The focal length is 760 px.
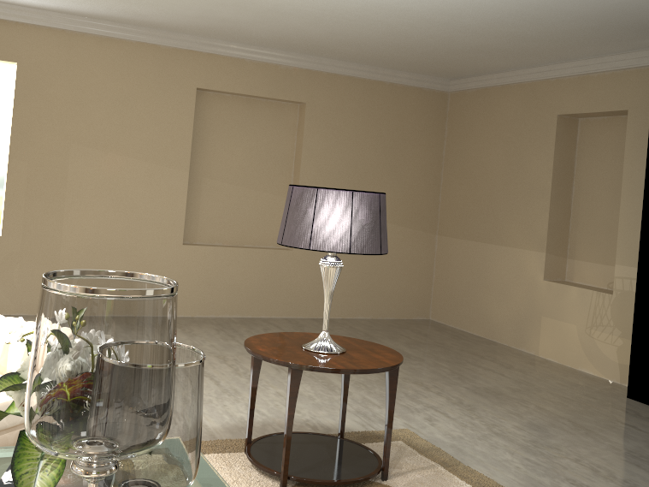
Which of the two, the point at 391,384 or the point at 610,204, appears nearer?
the point at 391,384

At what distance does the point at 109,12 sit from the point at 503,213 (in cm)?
369

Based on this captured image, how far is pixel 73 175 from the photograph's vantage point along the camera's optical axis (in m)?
5.91

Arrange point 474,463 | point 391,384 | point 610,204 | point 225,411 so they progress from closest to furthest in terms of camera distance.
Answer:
point 391,384 < point 474,463 < point 225,411 < point 610,204

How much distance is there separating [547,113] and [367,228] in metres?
3.72

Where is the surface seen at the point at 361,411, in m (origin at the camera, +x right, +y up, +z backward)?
(0.20, -0.90, -4.22)

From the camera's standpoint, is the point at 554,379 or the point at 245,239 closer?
the point at 554,379

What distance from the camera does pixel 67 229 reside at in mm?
5940

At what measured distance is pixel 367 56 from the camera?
6.52 meters

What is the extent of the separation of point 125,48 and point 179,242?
65.7 inches

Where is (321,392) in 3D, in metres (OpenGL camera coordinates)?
(-0.02, -0.86, -4.52)

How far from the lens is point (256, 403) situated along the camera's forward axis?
164 inches

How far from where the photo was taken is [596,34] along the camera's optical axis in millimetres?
5027

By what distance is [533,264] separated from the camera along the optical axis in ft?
20.8

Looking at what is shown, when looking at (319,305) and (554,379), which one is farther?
(319,305)

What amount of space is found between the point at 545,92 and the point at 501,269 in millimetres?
1553

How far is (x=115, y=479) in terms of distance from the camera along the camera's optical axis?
1.48 meters

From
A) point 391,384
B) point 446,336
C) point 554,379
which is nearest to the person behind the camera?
point 391,384

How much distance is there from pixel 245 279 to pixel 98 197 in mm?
1470

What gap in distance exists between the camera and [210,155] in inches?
258

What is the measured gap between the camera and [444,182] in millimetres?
7459

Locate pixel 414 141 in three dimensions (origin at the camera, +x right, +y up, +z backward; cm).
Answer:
(87, 98, -731)

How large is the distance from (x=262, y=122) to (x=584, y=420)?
12.1ft
